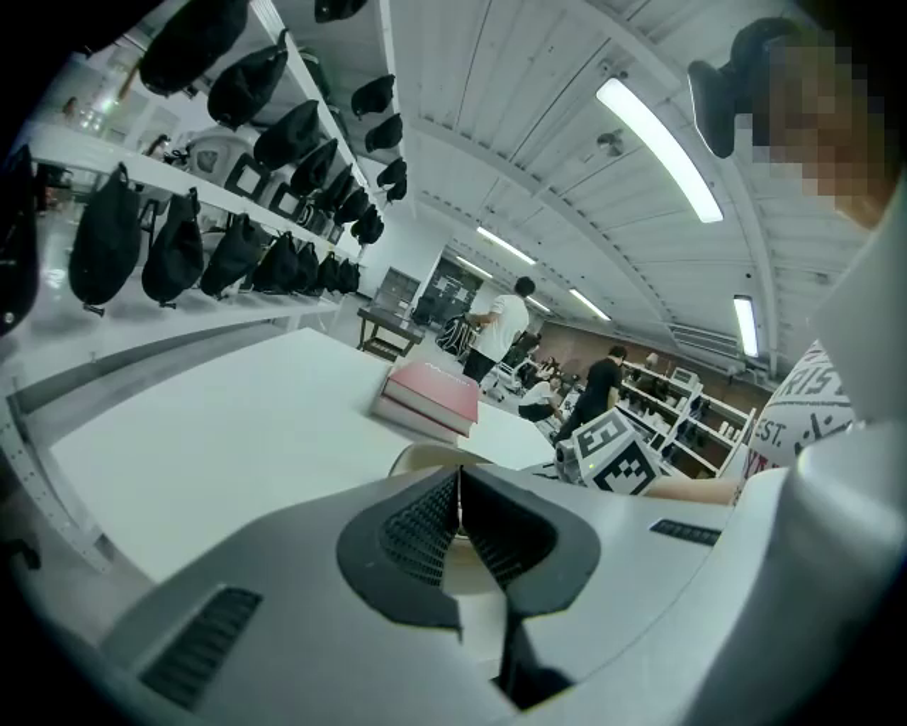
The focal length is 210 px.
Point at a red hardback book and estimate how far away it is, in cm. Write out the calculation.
Location: (445, 397)
Edge pixels: (395, 372), (477, 412)
Size in the image = √((477 - 395)² + (412 - 372)²) = 91 px
True size ≈ 16.7 cm
Depth = focal length × true size / size in the image = 210 × 16.7 / 91 = 38.5 cm
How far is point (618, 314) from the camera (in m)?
3.901
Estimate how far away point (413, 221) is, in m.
4.339
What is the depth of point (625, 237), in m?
2.054
